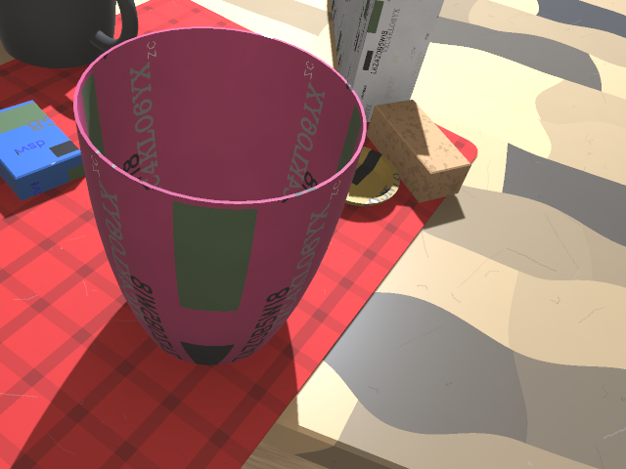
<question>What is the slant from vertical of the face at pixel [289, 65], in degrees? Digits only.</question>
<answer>0</answer>
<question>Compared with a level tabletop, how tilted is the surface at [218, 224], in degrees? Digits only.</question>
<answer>90</answer>
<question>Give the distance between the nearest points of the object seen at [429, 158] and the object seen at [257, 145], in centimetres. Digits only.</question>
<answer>10.4</answer>
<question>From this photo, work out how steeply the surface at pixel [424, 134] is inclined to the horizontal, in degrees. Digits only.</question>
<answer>0</answer>
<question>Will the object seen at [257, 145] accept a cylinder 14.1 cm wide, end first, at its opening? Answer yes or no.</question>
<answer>No</answer>
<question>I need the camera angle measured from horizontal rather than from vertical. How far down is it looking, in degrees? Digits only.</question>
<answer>47</answer>
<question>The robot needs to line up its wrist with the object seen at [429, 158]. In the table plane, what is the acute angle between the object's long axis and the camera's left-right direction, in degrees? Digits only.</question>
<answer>64</answer>
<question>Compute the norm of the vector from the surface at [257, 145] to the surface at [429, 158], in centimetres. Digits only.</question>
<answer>12.7</answer>
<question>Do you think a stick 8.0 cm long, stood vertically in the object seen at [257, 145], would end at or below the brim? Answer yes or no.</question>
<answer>Yes</answer>
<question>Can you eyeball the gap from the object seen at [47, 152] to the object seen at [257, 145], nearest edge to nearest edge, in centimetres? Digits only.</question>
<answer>7.2</answer>
